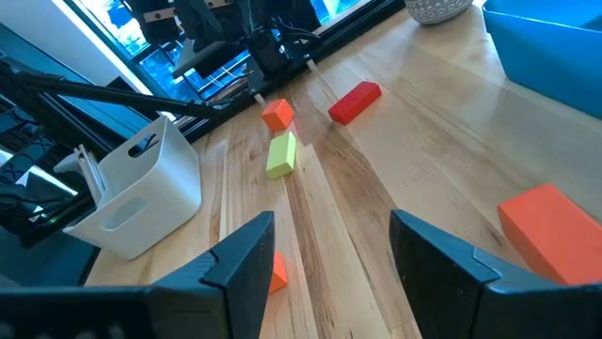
1. If the gripper moved sideways into the orange block at (x=277, y=116), which side of the gripper, right or left, would lead into the contact, as the camera sees it? Answer in JSON.
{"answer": "left"}
2. In a list sorted by increasing x-coordinate, would an object exactly at the image centre come after or before the teal bin at (x=544, y=31)? Answer in JSON.
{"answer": "before"}
3. With pixel x increasing to the right, is the image centre's x minus the teal bin at (x=544, y=31)'s x-coordinate positive or negative? Answer in JSON.
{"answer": "negative"}
